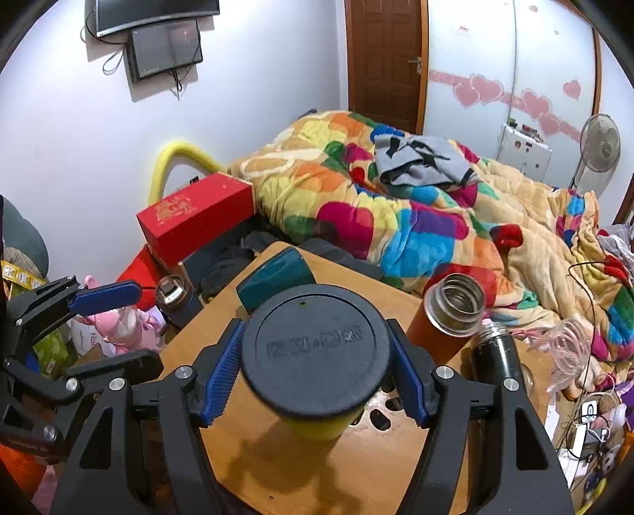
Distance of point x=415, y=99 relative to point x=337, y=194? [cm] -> I get 232.2 centimetres.
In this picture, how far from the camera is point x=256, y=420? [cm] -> That's 22.2 centimetres.
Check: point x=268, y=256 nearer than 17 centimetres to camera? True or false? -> False
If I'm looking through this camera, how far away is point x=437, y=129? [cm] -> Estimated at 163.3 centimetres.
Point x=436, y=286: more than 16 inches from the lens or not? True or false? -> False
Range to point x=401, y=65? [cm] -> The depth is 176.7 centimetres.
